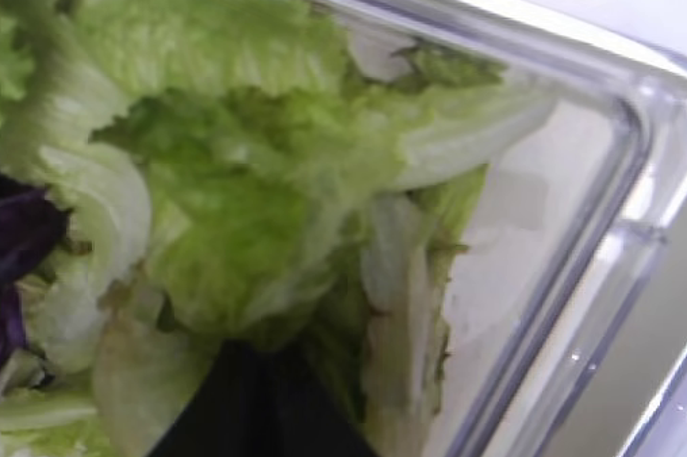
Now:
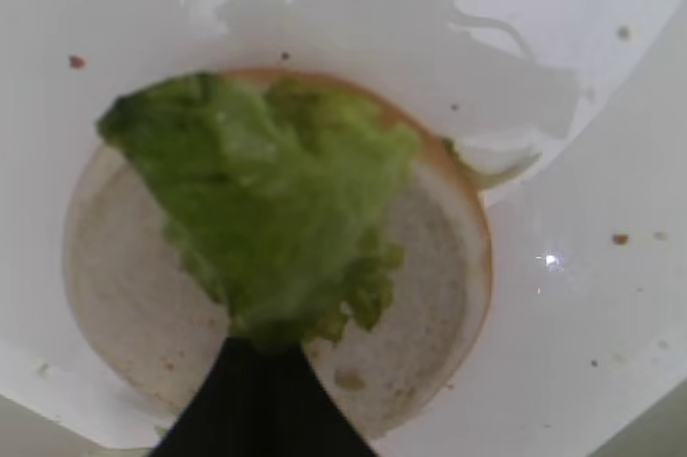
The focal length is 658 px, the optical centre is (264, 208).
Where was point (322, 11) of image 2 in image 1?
out of view
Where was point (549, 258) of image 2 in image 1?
out of view
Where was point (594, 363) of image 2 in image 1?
out of view
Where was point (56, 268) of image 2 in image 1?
out of view
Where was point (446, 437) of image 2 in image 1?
out of view
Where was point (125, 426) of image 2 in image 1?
out of view
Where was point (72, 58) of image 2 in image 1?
out of view
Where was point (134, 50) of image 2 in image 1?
out of view
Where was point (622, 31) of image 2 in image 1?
out of view
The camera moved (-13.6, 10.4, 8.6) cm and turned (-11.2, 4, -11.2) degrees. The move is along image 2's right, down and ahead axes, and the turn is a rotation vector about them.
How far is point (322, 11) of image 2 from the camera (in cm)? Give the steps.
In image 1: out of view, so can't triangulate
Estimated depth ~ 12.9 cm
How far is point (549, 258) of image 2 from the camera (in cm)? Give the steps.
In image 1: out of view, so can't triangulate
Estimated depth ~ 14.7 cm
